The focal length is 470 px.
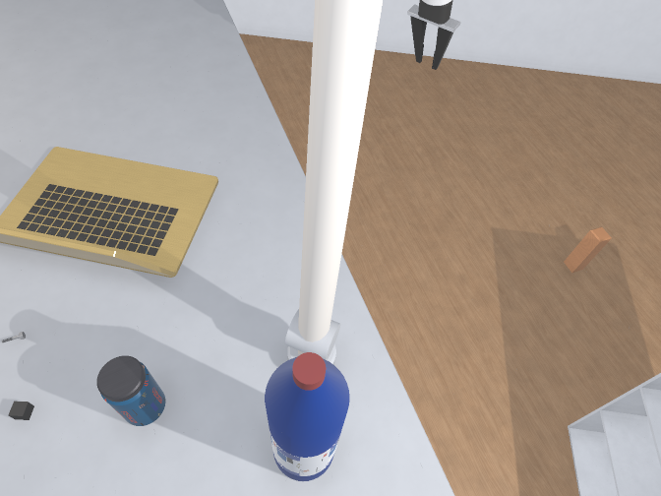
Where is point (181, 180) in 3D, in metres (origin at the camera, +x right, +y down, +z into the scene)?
(-0.298, -0.135, 0.941)

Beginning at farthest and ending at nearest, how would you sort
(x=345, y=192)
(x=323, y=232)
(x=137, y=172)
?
(x=137, y=172) → (x=323, y=232) → (x=345, y=192)

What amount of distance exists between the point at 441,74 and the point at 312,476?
230.9 cm

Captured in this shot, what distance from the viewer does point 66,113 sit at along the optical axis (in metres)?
1.051

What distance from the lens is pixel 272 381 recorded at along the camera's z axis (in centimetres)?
48.3

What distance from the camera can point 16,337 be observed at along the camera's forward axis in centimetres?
73.8

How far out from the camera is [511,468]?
4.569 feet

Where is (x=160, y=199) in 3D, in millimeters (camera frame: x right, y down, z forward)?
(-329, -94, 911)

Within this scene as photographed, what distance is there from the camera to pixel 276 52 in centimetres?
252.2

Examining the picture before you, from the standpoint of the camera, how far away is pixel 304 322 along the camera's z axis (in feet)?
2.033

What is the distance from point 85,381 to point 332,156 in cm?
56.9

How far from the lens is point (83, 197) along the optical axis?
901mm

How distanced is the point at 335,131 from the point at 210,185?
0.623 metres

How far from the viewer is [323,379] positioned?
427mm

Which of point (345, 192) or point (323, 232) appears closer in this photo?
point (345, 192)

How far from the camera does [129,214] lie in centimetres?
88.4

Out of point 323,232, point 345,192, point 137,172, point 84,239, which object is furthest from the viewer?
point 137,172

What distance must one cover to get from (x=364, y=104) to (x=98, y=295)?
0.633 meters

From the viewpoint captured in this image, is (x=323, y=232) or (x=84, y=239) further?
(x=84, y=239)

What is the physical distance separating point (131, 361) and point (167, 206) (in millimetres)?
375

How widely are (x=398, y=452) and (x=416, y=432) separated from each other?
0.040 meters

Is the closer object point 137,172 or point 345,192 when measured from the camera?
point 345,192

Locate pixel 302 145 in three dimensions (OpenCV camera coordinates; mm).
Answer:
(-127, -463, 2125)
